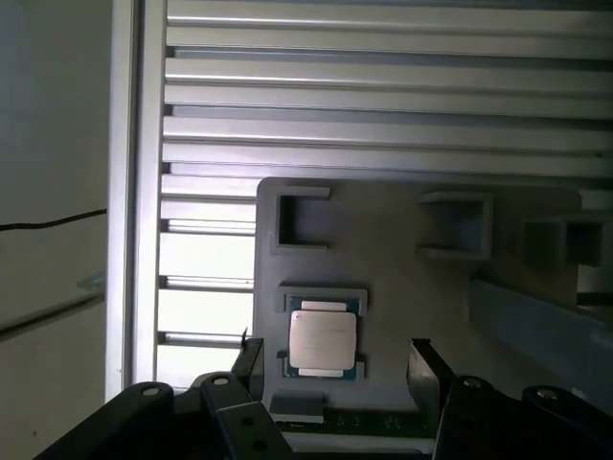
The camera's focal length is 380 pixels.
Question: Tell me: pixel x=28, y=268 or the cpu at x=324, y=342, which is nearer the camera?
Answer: The cpu at x=324, y=342

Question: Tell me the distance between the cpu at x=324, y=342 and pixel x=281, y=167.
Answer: 4.7 inches

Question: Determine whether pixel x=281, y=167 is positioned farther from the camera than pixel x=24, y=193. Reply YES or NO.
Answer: NO

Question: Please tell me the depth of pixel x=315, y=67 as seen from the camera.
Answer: 10.2 inches

